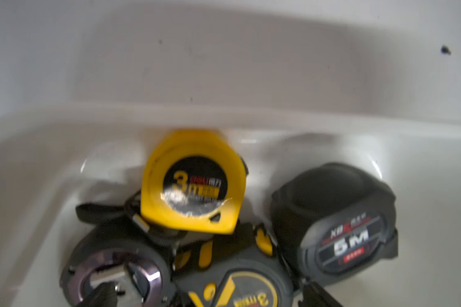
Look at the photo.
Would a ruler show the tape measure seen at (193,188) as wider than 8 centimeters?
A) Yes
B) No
B)
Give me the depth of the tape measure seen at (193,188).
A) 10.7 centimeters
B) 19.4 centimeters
A)
